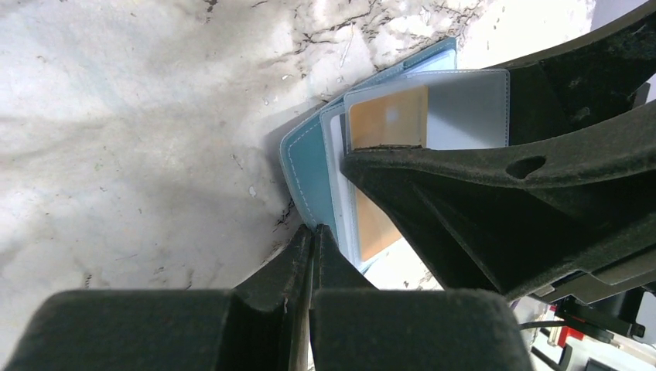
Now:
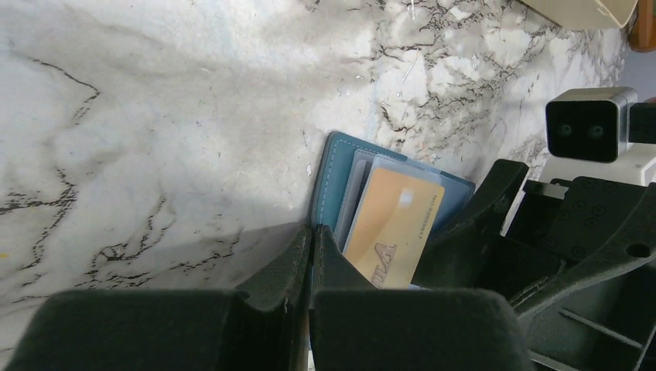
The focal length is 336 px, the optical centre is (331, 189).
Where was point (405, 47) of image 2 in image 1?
[336, 26]
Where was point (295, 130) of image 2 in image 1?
[223, 157]
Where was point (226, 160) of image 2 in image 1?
[150, 214]
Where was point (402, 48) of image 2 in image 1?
[332, 28]
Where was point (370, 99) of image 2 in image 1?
[305, 96]
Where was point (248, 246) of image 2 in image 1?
[204, 285]
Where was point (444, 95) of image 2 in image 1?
[395, 63]
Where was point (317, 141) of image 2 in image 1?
[254, 159]
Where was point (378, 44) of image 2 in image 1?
[301, 33]
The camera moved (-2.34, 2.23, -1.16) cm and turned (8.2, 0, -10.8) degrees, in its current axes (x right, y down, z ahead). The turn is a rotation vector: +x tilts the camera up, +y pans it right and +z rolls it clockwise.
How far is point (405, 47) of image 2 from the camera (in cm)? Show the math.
Match in image 1: (336, 26)
Lens distortion: small
Corrected for the turn = (336, 26) rotated by (-8.2, 0, 10.8) degrees = (360, 85)
Parallax in x = 360 − 405 = -45 px
Pixels from centre = 360 − 331 = 29 px
Depth = (focal length × move right − pixels from centre × move ahead) / parallax = (336 × (-2.34) − 29 × (-1.16)) / (-45) = (-786.24 − (-33.64)) / (-45) = -752.6 / (-45) = 16.7 cm
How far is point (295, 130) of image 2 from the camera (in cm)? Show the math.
Match in image 1: (223, 157)
Lens distortion: small
Corrected for the turn = (223, 157) rotated by (-8.2, 0, 10.8) degrees = (227, 185)
Parallax in x = 227 − 295 = -68 px
Pixels from centre = 227 − 331 = -104 px
Depth = (focal length × move right − pixels from centre × move ahead) / parallax = (336 × (-2.34) − (-104) × (-1.16)) / (-68) = (-786.24 − 120.64) / (-68) = -906.88 / (-68) = 13.3 cm
